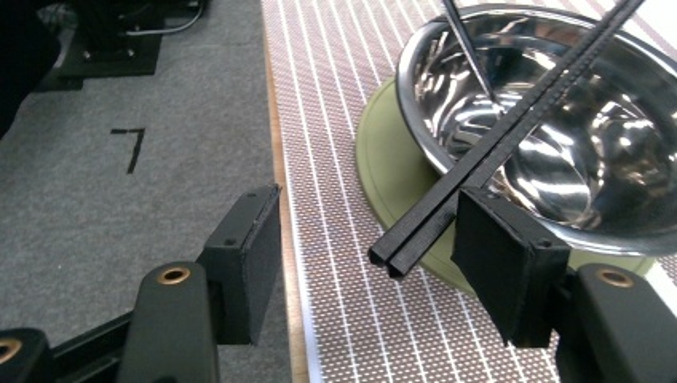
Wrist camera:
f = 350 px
Relative to the camera, pixel (377, 134) sits at a depth of 18.6 cm.
The real-world distance between pixel (479, 27) and pixel (673, 243) is approximately 12.4 cm.
Pixel (56, 48) has a depth from the camera of 96.3 cm.
Seen from the camera, pixel (479, 27) lies at a depth of 17.4 cm.
Between pixel (673, 243) and pixel (313, 169), the one that lies farther from the camera is pixel (313, 169).
Pixel (56, 48) and pixel (313, 169) are 116.8 cm apart.
From the viewpoint of this photo, pixel (564, 144) is 18.1 cm away.
Pixel (168, 252) sits 83.4 cm from the camera.
